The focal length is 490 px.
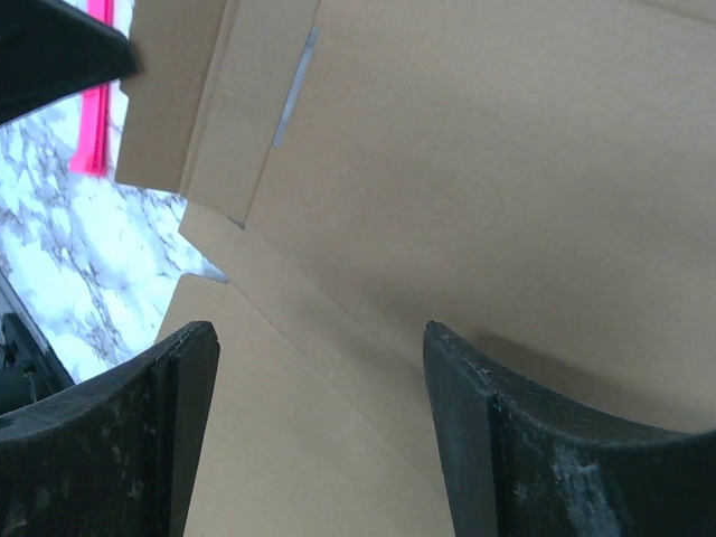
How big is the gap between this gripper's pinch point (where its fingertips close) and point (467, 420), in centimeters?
6.0

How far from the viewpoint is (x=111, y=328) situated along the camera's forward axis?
1.108 feet

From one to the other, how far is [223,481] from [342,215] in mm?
165

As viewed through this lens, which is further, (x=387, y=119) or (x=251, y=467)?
(x=251, y=467)

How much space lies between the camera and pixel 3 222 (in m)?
0.48

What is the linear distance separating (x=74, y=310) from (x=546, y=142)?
370 mm

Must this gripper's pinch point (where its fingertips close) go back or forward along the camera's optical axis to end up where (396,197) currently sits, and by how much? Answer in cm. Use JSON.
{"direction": "forward", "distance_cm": 3.8}

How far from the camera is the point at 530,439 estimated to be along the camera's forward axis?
6.9 cm

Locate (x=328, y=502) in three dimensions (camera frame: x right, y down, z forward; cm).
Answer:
(-1.3, 10.4, 21.5)

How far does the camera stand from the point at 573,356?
15.1 centimetres

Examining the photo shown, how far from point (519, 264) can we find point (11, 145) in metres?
0.50

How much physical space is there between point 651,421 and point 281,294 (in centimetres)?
15.1

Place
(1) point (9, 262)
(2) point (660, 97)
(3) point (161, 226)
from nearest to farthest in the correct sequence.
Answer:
(2) point (660, 97) < (3) point (161, 226) < (1) point (9, 262)

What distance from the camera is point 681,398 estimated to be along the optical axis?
0.13 meters

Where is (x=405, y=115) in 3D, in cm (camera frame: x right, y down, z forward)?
(1.8, -5.7, 18.3)

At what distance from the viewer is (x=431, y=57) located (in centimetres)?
17.7

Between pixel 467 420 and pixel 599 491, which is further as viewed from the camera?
pixel 467 420

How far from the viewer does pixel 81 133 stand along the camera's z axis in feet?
1.11

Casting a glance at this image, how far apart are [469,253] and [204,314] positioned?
15.9cm

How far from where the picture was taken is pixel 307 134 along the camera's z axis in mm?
212

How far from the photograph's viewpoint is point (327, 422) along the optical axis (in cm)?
21.3

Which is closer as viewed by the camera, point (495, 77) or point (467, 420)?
point (467, 420)

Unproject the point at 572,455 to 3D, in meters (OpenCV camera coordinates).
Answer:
(0.025, 0.022, 0.057)

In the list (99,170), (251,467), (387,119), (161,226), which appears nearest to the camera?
(387,119)

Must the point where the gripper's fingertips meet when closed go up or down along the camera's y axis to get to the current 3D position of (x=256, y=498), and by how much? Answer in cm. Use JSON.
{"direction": "down", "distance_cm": 9.8}

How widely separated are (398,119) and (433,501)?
0.14 meters

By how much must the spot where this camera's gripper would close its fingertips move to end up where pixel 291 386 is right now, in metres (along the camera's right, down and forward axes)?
(-0.019, 0.036, 0.078)
